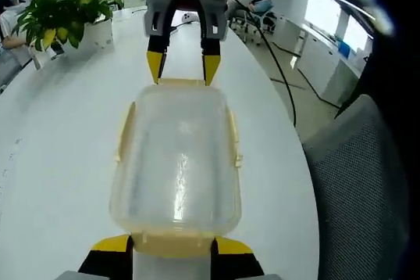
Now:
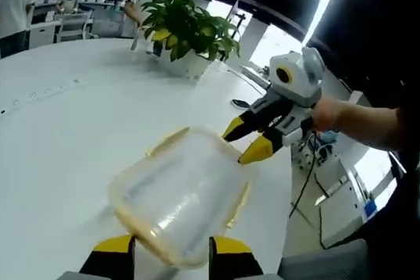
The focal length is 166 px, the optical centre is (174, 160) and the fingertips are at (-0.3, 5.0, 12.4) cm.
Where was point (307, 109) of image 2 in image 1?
out of view
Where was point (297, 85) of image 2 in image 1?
out of view
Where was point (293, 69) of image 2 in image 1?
out of view
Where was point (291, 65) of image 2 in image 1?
out of view
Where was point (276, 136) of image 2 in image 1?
[216, 45]
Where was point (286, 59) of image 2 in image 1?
out of view
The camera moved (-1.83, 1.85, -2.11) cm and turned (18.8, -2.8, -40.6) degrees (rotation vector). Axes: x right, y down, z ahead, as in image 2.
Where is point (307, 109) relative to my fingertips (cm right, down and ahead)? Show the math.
Same point in image 1: out of view, so can't triangulate
Estimated depth ≈ 16.9 cm
Right of the camera ≈ 19.0 cm
Down from the camera ≈ -7.3 cm
From the fingertips = (right, down, depth) - fingertips = (19.0, -7.3, 16.9) - (-0.3, 5.0, 12.4) = (19.3, -12.3, 4.5) cm
Is that point where the fingertips would close? no
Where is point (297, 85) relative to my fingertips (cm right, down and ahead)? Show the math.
Same point in image 1: out of view, so can't triangulate
Estimated depth ≈ 15.7 cm
Right of the camera ≈ 16.4 cm
Down from the camera ≈ -9.9 cm
From the fingertips = (right, down, depth) - fingertips = (16.4, -9.9, 15.7) - (-0.3, 5.0, 12.4) = (16.7, -14.9, 3.3) cm
Is that point where the fingertips would close? no
